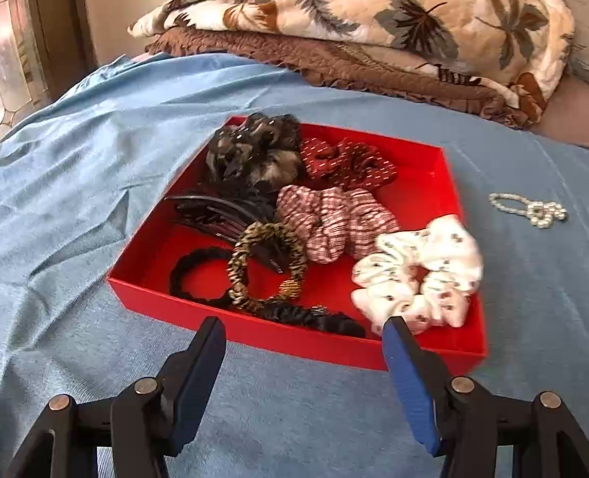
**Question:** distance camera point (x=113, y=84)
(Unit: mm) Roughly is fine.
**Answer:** 494mm

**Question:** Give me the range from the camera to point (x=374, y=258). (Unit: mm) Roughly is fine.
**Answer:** 211mm

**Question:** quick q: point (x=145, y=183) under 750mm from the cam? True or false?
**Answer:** true

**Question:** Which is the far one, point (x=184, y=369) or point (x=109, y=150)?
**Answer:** point (x=109, y=150)

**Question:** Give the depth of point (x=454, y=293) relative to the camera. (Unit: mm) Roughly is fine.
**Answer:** 169mm

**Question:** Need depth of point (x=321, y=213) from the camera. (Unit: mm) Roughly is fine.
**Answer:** 237mm

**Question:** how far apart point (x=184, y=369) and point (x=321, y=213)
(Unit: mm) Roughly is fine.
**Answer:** 176mm

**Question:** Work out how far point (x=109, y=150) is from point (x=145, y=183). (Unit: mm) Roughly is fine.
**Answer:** 110mm

